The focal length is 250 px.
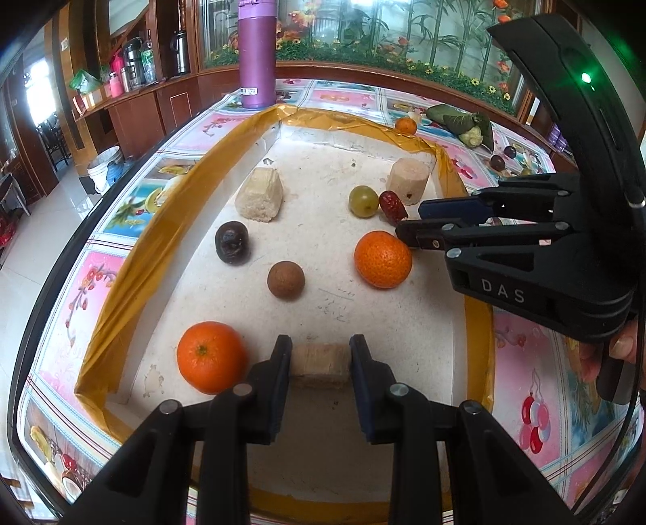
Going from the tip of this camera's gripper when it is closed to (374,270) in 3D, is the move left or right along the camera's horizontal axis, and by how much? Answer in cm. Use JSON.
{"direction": "right", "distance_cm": 3.1}

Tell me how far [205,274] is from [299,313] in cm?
6.7

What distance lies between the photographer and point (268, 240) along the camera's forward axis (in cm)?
16.9

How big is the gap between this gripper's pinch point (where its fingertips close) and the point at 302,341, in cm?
0.9

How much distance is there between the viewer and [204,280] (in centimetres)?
14.7

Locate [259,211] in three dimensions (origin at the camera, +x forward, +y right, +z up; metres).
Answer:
(0.168, -0.042, 0.048)

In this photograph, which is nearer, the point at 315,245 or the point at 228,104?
the point at 315,245

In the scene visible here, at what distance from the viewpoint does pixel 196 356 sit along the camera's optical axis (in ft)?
0.31

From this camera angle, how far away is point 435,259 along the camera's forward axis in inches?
6.65

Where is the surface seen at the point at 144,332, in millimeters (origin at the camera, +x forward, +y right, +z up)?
(115, -101, -31)

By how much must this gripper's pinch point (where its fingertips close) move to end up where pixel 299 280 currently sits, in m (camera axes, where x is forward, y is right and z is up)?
(0.004, -0.010, 0.034)

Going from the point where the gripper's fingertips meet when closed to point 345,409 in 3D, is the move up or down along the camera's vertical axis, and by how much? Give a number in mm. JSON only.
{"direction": "down", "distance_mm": 31}

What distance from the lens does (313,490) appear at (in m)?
0.09

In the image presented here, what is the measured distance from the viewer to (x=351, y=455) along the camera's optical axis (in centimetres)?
9.8

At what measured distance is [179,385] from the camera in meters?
0.11

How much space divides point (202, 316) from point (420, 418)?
0.409ft

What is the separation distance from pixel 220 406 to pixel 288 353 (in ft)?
0.13

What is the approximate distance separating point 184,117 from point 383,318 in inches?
58.59

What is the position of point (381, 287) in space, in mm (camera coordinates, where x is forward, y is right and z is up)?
(142, 37, -5)

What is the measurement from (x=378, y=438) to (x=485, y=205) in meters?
0.14

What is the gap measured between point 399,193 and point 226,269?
15.1cm

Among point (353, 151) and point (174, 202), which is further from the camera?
point (353, 151)

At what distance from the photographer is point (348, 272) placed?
15.9cm

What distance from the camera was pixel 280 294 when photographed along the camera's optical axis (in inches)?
5.24

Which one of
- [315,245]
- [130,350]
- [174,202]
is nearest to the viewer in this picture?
[130,350]

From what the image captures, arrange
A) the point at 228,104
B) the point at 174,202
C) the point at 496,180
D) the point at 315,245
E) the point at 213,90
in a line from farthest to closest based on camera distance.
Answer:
the point at 213,90 > the point at 228,104 > the point at 496,180 > the point at 315,245 > the point at 174,202

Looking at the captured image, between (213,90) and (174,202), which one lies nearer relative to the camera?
(174,202)
